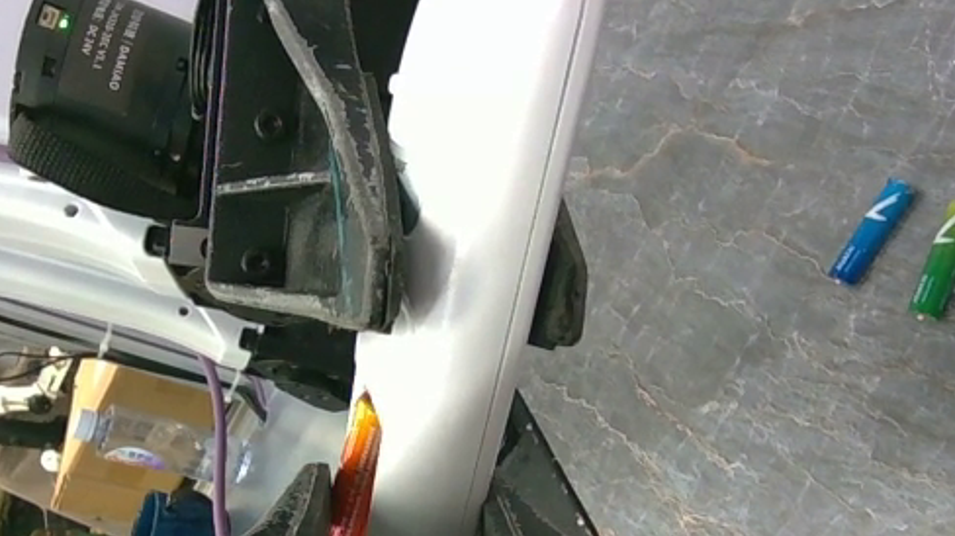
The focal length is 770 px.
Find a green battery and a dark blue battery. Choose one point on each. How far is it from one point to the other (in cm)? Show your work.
Green battery: pixel (952, 245), depth ≈ 26.8 cm
Dark blue battery: pixel (877, 225), depth ≈ 29.4 cm
Gap in the image plane ≈ 1.6 cm
Depth gap = 29.4 − 26.8 = 2.6 cm
Straight-line distance = √(gap in the image plane² + depth gap²) = √(1.6² + 2.6²) = 3.1 cm
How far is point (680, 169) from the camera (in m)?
0.407
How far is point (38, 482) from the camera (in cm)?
142.4
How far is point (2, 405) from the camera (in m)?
1.322
